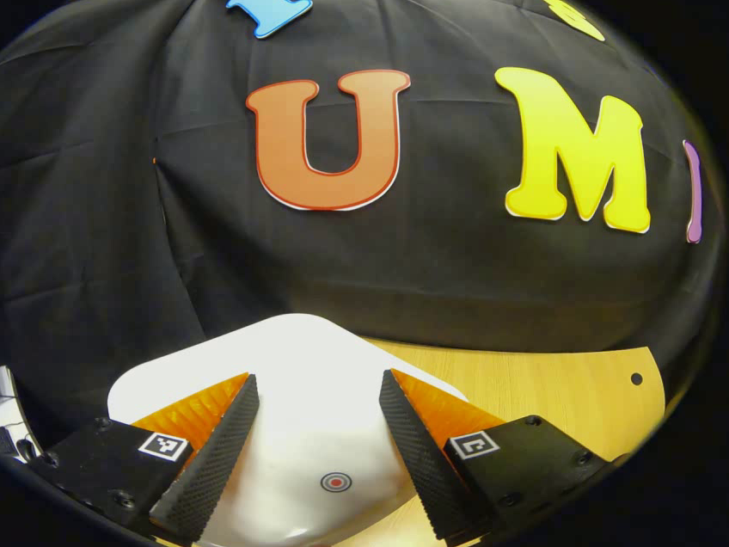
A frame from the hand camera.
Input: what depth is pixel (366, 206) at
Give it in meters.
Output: It's roughly 0.44 m from the lens.
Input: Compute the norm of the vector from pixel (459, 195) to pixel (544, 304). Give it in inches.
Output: The distance is about 11 in.
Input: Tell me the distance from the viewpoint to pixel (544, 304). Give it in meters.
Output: Around 0.43 m.
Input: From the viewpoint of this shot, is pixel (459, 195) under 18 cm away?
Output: Nope
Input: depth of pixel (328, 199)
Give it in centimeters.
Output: That's 44 cm.
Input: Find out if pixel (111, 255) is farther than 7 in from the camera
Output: Yep
